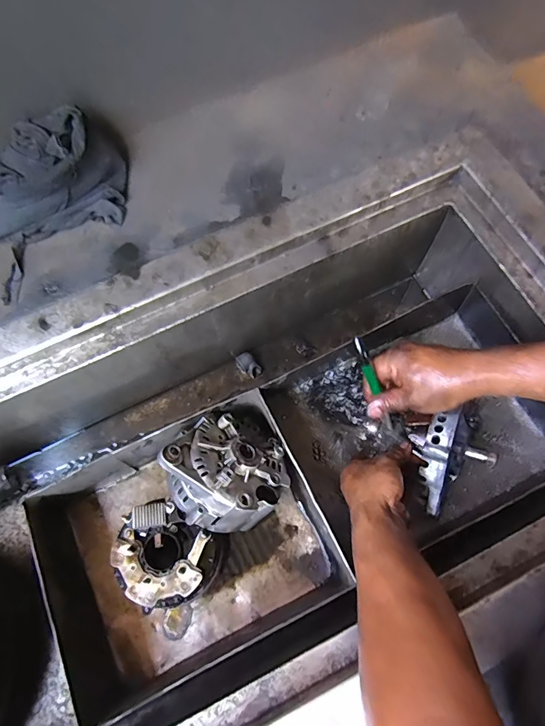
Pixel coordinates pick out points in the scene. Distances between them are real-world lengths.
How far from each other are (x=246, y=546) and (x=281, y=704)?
0.898 feet

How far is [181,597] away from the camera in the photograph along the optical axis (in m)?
0.493

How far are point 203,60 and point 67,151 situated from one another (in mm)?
214

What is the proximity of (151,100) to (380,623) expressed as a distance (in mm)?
635

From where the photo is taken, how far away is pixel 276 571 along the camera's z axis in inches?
22.84

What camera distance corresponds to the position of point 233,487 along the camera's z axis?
1.611 feet

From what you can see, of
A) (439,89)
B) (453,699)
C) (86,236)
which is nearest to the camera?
(453,699)

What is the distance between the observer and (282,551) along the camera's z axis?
0.593 m

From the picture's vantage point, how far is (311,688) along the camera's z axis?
0.389 m

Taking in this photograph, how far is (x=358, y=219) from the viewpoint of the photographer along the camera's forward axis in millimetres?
574

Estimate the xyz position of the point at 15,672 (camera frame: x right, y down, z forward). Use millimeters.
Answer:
(-321, 387, 515)

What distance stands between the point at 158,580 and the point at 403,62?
758 mm

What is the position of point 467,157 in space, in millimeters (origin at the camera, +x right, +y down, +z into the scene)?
(255, -268, 577)

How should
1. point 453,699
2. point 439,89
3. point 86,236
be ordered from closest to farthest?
1. point 453,699
2. point 86,236
3. point 439,89

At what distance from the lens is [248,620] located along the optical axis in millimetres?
558

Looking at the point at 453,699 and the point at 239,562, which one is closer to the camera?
the point at 453,699

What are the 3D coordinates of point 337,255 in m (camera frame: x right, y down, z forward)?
(0.086, -0.140, 0.569)

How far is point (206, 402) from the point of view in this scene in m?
0.675

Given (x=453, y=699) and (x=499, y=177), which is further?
(x=499, y=177)

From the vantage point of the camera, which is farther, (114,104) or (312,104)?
(312,104)

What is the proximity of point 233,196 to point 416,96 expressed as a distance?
29.1cm

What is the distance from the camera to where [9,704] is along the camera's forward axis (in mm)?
513
